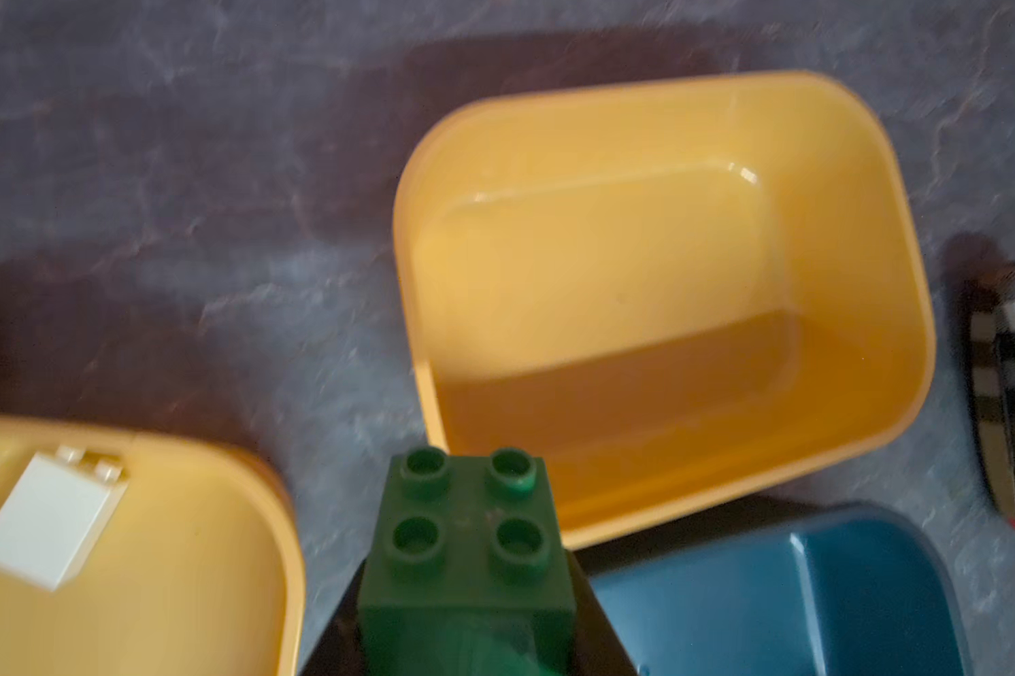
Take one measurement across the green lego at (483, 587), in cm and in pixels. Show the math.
True size: about 3.1 cm
Endpoints: (360, 587), (571, 587)
Apparent size = 571 - 360 = 211 px
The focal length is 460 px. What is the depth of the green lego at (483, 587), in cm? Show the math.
Depth = focal length * true size / apparent size = 460 * 3.1 / 211 = 6.8 cm
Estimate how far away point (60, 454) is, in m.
0.183
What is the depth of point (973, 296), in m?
0.294
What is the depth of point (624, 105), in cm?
19.5
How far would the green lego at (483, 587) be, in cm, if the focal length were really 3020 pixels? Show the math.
Depth = focal length * true size / apparent size = 3020 * 3.1 / 211 = 44.4 cm
